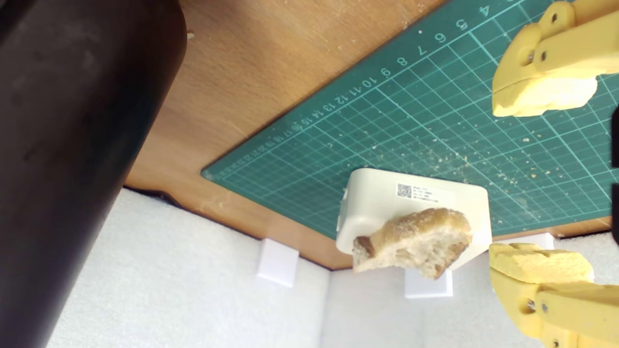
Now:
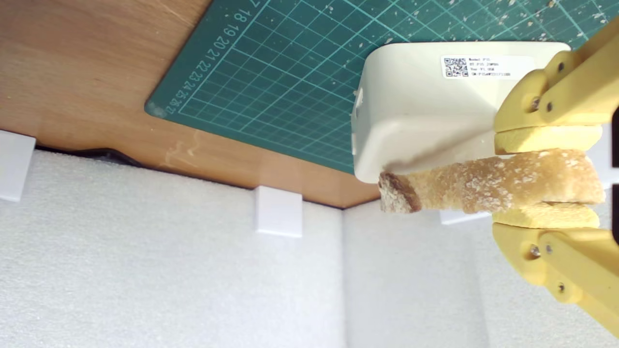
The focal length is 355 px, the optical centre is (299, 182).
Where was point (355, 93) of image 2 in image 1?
[344, 189]
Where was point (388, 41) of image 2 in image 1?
[365, 166]
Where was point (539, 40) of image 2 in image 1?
[463, 182]
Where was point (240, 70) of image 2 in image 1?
[270, 163]
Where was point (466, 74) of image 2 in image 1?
[409, 196]
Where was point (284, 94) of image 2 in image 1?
[296, 181]
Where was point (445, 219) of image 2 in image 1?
[408, 293]
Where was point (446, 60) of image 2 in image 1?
[399, 185]
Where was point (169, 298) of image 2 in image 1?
[180, 315]
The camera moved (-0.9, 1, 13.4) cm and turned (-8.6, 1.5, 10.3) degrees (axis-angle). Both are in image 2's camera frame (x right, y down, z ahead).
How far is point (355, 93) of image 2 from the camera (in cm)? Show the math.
In image 1: (344, 189)
Lens distortion: small
Corrected for the turn = (344, 189) rotated by (8.6, -1.5, -10.3) degrees = (331, 128)
Shift in y = 128 - 93 = 35 px
Pixels from centre = 128 - 182 = -54 px
Depth = (focal length · move down - pixels from centre · move ahead) / shift = (355 · 1 - (-54) · 13.4) / 35 = (355 - (-723.6)) / 35 = 1078.6 / 35 = 30.8 cm
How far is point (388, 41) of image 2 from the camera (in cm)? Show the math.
In image 1: (365, 166)
Lens distortion: small
Corrected for the turn = (365, 166) rotated by (8.6, -1.5, -10.3) degrees = (348, 101)
Shift in y = 101 - 41 = 60 px
Pixels from centre = 101 - 182 = -81 px
Depth = (focal length · move down - pixels from centre · move ahead) / shift = (355 · 1 - (-81) · 13.4) / 60 = (355 - (-1085.4)) / 60 = 1440.4 / 60 = 24.0 cm
